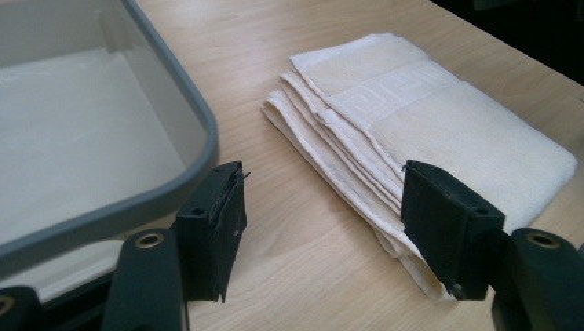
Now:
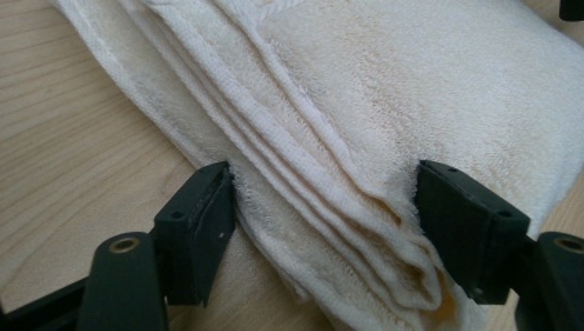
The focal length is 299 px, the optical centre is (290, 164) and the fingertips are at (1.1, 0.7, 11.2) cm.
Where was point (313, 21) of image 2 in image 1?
[393, 125]
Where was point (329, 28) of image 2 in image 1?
[402, 129]
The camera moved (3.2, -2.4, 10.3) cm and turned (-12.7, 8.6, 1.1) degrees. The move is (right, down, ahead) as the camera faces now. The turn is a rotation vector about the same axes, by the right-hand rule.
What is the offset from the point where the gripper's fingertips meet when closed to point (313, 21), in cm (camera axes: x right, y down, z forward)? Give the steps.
Match in image 1: (393, 125)
Lens distortion: small
Without the rotation = (393, 125) rotated by (12.7, -8.6, -1.1) degrees = (348, 56)
Disparity in x = 348 − 313 = 35 px
Pixels from centre = 348 − 290 = 58 px
Depth = (focal length × move right − pixels from centre × move ahead) ÷ disparity = (299 × 3.2 − 58 × 10.3) ÷ 35 = (956.8 − 597.4) ÷ 35 = 359.4 ÷ 35 = 10.3 cm
Right of the camera = (x − centre x) × depth ÷ focal length = (313 − 290) × 10.3 ÷ 299 = 0.8 cm
Down from the camera = (y − centre y) × depth ÷ focal length = (21 − 164) × 10.3 ÷ 299 = -4.9 cm
From the fingertips = (right, down, depth) − fingertips = (0.8, -4.9, 10.3) − (1.1, 0.7, 11.2) = (-0.3, -5.6, -0.9) cm
Would closing now pinch that exact spot? no
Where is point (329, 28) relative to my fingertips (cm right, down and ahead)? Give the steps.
Match in image 1: (402, 129)
Lens distortion: small
Without the rotation = (402, 129) rotated by (12.7, -8.6, -1.1) degrees = (356, 60)
Disparity in y = 60 − 28 = 32 px
Pixels from centre = 60 − 164 = -104 px
Depth = (focal length × move down − pixels from centre × move ahead) ÷ disparity = (299 × (-2.4) − (-104) × 10.3) ÷ 32 = (-717.6 − (-1071.2)) ÷ 32 = 353.6 ÷ 32 = 11.1 cm
Right of the camera = (x − centre x) × depth ÷ focal length = (329 − 290) × 11.1 ÷ 299 = 1.4 cm
Down from the camera = (y − centre y) × depth ÷ focal length = (28 − 164) × 11.1 ÷ 299 = -5.0 cm
From the fingertips = (right, down, depth) − fingertips = (1.4, -5.0, 11.1) − (1.1, 0.7, 11.2) = (0.3, -5.7, -0.1) cm
Would closing now pinch that exact spot? no
